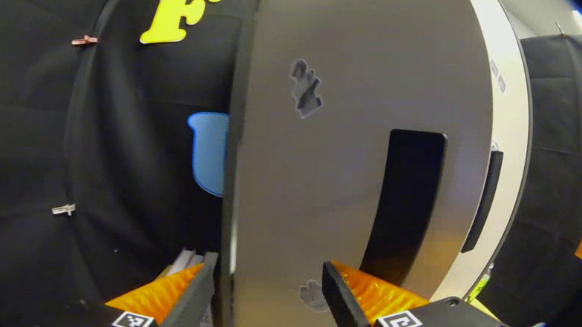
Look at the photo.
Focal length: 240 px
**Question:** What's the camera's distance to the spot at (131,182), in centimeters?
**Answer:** about 70.9 centimeters

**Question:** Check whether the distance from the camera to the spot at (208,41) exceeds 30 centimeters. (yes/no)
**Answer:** yes

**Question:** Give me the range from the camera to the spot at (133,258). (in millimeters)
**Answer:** about 745 millimeters

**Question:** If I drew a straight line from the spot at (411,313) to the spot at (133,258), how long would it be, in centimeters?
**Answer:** about 103.9 centimeters

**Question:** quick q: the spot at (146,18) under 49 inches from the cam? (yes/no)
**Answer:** yes

